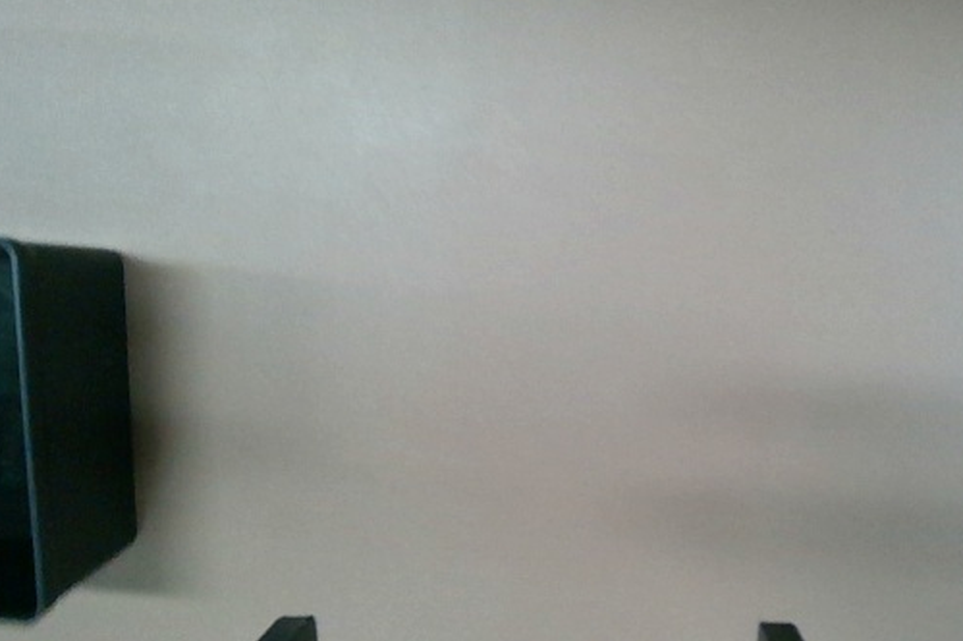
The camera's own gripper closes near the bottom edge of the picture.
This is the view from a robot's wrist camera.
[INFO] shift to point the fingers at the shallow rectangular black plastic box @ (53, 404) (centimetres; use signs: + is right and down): [-32.7, -0.2]
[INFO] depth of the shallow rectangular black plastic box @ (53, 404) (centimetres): 46.5
